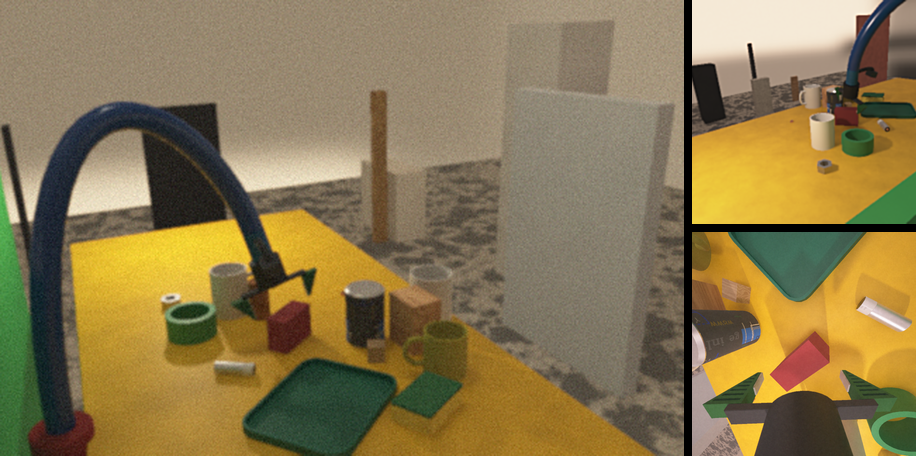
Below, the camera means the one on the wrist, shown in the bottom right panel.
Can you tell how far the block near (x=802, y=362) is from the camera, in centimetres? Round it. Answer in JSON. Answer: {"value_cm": 14}
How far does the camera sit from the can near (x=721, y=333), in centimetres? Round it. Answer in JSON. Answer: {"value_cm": 13}
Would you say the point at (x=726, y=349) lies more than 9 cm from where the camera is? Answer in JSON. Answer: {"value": true}
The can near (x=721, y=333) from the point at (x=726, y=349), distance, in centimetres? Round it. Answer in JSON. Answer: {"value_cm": 3}
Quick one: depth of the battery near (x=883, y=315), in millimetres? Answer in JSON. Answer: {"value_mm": 132}
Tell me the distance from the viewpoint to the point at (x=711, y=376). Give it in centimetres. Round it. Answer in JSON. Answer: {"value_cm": 31}
